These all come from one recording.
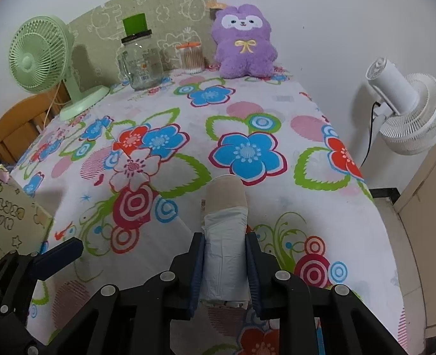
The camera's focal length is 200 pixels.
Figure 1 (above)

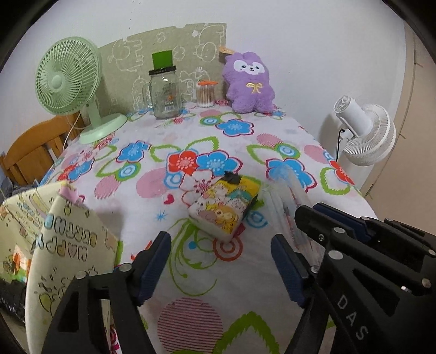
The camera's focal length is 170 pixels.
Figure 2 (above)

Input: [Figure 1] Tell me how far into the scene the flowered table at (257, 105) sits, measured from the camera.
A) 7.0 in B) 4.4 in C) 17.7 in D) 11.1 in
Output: D
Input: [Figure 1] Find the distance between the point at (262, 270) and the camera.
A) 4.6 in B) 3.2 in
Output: B
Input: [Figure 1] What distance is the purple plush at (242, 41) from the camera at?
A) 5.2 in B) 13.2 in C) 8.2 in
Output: B
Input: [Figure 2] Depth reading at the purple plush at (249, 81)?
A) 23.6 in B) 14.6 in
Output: B
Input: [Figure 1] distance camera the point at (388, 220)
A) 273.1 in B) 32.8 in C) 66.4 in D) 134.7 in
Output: B
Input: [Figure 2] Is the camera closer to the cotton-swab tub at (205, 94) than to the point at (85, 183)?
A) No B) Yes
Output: A
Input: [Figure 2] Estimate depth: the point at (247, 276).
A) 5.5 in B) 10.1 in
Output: A
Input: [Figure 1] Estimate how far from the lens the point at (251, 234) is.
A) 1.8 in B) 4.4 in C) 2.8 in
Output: B
